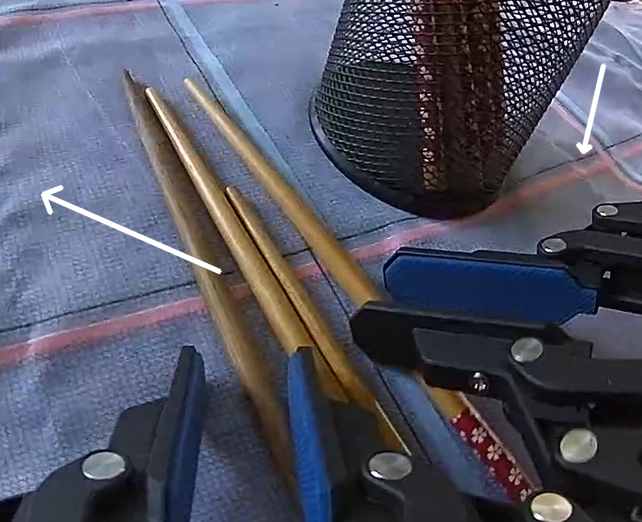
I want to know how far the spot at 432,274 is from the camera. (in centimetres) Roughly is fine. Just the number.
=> 14
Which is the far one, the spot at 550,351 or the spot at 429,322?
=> spot at 429,322
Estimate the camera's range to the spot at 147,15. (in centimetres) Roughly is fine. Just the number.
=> 20
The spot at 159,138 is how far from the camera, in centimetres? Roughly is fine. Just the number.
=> 16
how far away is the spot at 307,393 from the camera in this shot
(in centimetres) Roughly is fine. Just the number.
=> 10
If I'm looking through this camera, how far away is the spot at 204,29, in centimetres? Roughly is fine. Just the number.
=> 21
